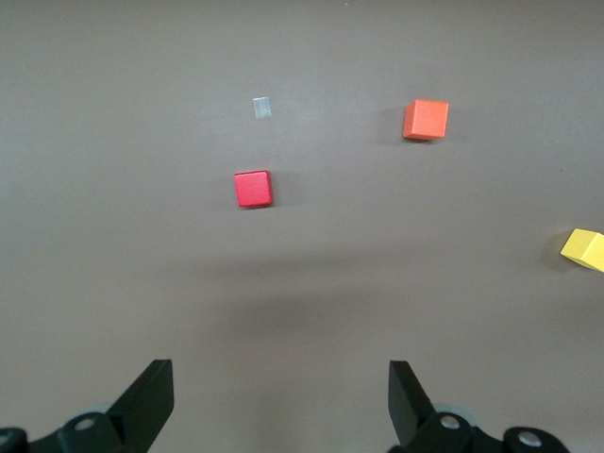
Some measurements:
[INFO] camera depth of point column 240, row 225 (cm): 59.2
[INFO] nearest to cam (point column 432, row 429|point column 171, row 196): point column 432, row 429
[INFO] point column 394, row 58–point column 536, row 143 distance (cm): 26.5
